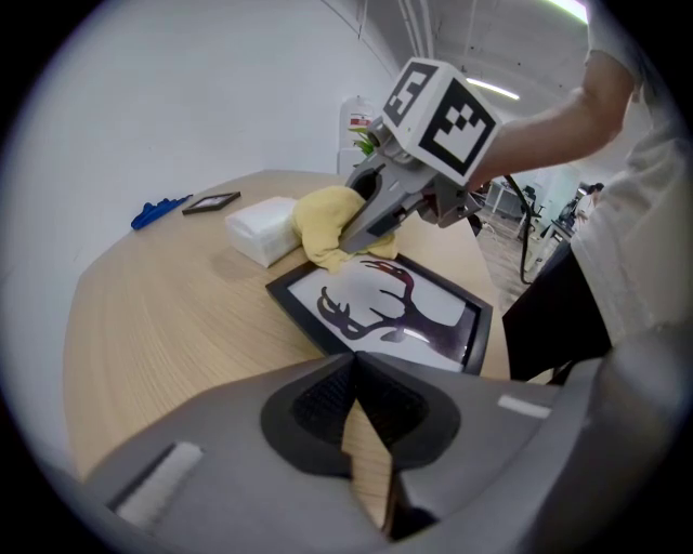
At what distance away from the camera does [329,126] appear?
1.064 meters

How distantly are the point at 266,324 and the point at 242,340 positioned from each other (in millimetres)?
27

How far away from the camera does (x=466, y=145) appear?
79 mm

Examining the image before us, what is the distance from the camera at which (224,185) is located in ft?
1.879

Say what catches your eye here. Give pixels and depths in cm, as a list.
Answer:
- cloth (326, 222): 15.9 cm

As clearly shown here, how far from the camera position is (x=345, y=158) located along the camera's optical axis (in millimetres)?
1312

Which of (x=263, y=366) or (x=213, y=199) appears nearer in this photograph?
(x=263, y=366)

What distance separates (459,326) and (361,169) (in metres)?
0.201

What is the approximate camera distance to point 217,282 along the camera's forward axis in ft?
0.554

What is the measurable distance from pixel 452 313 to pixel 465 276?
87 millimetres

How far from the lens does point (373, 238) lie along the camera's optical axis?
167 mm

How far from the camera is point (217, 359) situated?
4.20 inches

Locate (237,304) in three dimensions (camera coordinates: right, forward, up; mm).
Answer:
(-116, 150, -30)

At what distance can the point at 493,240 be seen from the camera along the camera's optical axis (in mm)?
1960

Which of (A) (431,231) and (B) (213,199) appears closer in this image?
(A) (431,231)

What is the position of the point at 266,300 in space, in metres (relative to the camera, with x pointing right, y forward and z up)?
(-0.085, 0.158, -0.025)

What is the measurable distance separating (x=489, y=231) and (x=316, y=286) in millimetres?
3293

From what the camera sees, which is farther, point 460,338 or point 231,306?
point 231,306
